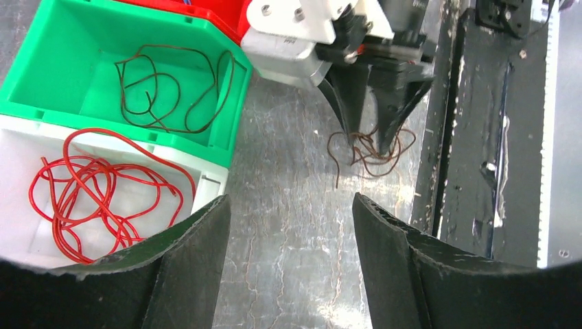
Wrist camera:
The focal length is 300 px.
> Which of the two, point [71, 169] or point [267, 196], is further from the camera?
point [267, 196]
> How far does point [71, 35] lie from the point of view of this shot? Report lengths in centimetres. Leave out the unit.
27.6
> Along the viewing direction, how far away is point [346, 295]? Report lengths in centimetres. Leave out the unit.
29.9
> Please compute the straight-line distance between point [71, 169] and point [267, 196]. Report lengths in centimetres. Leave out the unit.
17.2
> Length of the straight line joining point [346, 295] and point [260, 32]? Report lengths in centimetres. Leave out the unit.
26.2
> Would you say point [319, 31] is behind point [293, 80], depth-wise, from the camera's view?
No
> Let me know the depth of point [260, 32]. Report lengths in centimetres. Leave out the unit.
14.0
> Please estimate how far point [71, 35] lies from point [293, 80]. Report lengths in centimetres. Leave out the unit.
25.6
